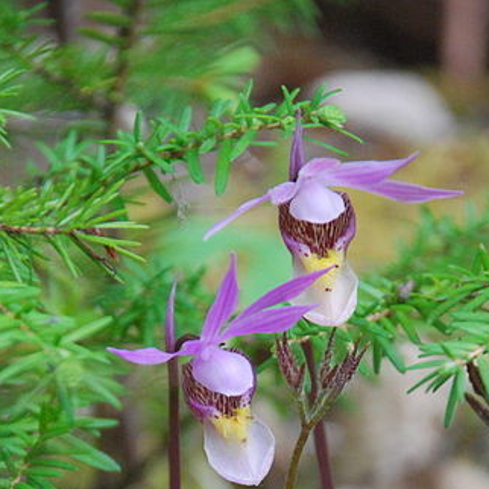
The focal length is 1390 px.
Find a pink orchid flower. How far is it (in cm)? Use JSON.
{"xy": [330, 220], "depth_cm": 20.8}
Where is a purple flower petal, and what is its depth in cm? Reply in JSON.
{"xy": [353, 170], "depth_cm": 20.8}
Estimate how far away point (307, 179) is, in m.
0.211
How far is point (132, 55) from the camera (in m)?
0.265
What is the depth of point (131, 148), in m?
0.215
